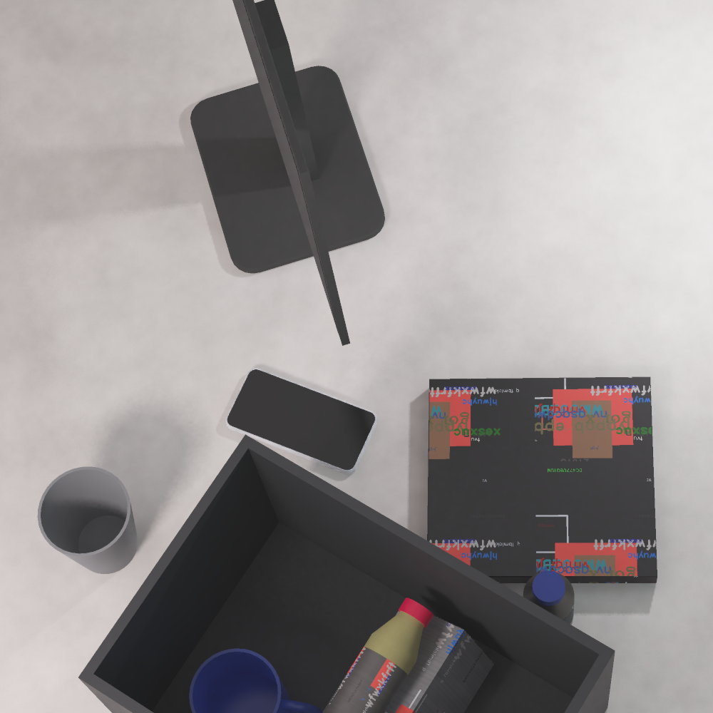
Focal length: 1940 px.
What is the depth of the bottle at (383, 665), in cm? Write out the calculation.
Physical span: about 4.6 cm
Edge pixels: (361, 652), (404, 679)
Span in the image = sqrt((404 - 361)^2 + (679 - 652)^2) = 51 px
Distance = focal length * physical span / span in the image = 1940 * 4.6 / 51 = 175.0 cm
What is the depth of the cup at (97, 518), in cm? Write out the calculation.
Physical span: about 10.7 cm
Edge pixels: (46, 488), (137, 543)
Span in the image = sqrt((137 - 46)^2 + (543 - 488)^2) = 106 px
Distance = focal length * physical span / span in the image = 1940 * 10.7 / 106 = 195.8 cm
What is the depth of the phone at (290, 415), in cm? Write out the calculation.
Physical span: about 14.5 cm
Edge pixels: (236, 395), (366, 445)
Span in the image = sqrt((366 - 236)^2 + (445 - 395)^2) = 139 px
Distance = focal length * physical span / span in the image = 1940 * 14.5 / 139 = 202.4 cm
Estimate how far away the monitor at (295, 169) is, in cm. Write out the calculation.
Physical span: about 16.9 cm
Edge pixels: (213, 197), (362, 148)
Span in the image = sqrt((362 - 213)^2 + (197 - 148)^2) = 157 px
Distance = focal length * physical span / span in the image = 1940 * 16.9 / 157 = 208.8 cm
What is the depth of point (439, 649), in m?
1.778
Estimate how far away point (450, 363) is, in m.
1.989
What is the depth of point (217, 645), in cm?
189.3
